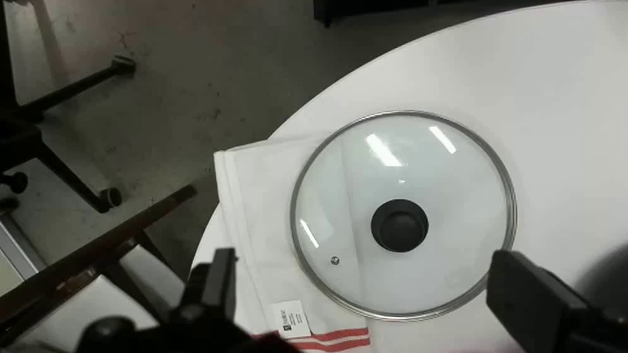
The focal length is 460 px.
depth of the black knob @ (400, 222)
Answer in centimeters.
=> Approx. 47.4 centimeters.
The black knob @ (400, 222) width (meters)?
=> Approx. 0.059 meters.
